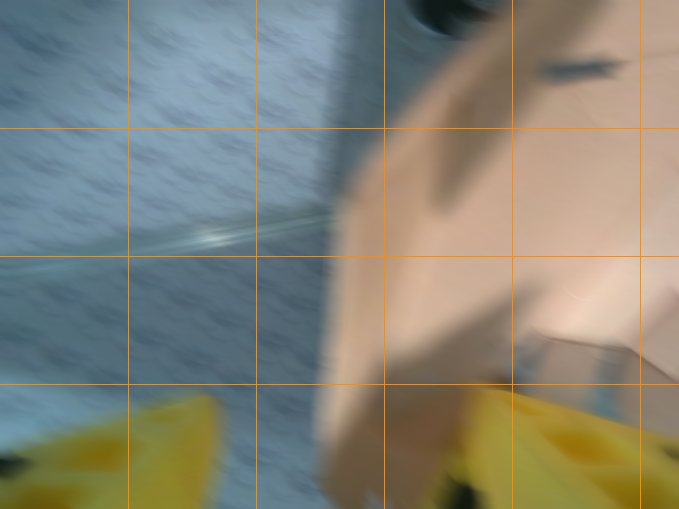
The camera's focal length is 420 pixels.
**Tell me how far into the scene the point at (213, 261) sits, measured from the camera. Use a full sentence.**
The point at (213, 261) lies at roughly 78.7 cm from the camera.

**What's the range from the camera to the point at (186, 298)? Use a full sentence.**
The point at (186, 298) lies at roughly 73.9 cm from the camera.

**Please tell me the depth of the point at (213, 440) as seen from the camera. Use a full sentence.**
The point at (213, 440) sits 9.1 cm from the camera.

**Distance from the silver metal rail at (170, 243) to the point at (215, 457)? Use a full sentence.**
The vector from the point at (215, 457) to the silver metal rail at (170, 243) has a length of 75.1 cm.

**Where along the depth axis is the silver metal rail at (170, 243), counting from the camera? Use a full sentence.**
The silver metal rail at (170, 243) is at a depth of 78.0 cm.

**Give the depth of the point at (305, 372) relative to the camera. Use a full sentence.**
Relative to the camera, the point at (305, 372) sits at a depth of 69.3 cm.

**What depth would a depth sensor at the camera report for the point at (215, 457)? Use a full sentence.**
In this image, the depth of the point at (215, 457) is roughly 9.2 cm.

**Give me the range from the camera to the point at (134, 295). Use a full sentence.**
The camera is separated from the point at (134, 295) by 72.8 cm.

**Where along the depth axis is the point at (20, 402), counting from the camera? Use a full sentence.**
Measured from the camera, the point at (20, 402) is 61.3 cm away.

